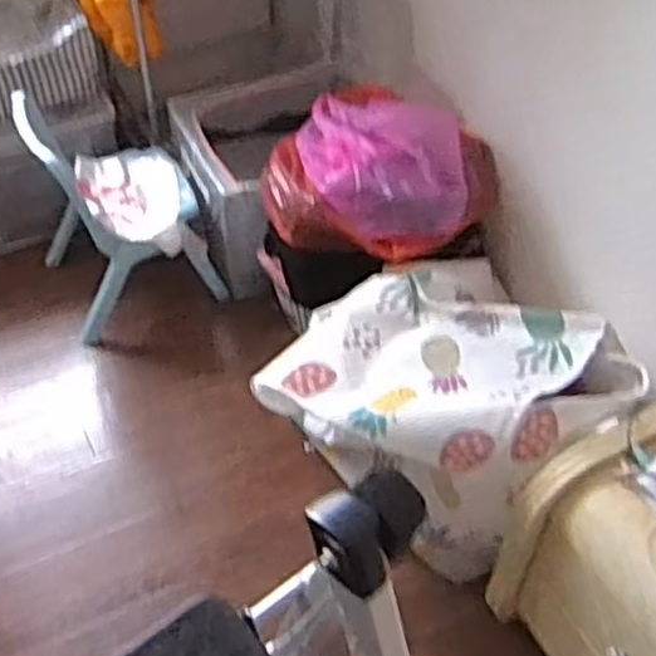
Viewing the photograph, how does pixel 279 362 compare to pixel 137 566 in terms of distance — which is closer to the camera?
pixel 279 362

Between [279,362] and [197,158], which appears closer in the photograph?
[279,362]

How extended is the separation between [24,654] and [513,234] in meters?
1.318

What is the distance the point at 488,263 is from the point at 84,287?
1.048 metres

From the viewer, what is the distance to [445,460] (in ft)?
4.576

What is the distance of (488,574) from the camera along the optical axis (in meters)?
1.580

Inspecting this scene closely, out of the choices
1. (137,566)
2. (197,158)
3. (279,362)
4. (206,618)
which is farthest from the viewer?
(197,158)

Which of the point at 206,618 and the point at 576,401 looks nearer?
the point at 206,618

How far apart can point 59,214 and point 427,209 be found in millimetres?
998

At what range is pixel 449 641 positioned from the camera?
5.549 feet

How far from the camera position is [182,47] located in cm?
272.0

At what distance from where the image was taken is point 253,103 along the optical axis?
7.381 feet

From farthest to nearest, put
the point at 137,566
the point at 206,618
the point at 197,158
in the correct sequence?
the point at 197,158 > the point at 137,566 > the point at 206,618

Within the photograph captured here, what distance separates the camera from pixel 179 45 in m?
2.717

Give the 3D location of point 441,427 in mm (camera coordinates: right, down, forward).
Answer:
(176, 157, 1374)

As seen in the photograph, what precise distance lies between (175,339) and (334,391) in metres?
1.046

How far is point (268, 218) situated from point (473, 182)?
18.30 inches

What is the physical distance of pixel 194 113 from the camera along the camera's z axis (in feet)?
7.277

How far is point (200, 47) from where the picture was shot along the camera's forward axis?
2728mm

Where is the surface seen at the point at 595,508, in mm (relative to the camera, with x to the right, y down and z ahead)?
(390, 265, 1296)

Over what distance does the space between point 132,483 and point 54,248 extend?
0.738 metres

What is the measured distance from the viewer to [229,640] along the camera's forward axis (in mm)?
551

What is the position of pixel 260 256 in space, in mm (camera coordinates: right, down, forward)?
(-161, -167, 2062)
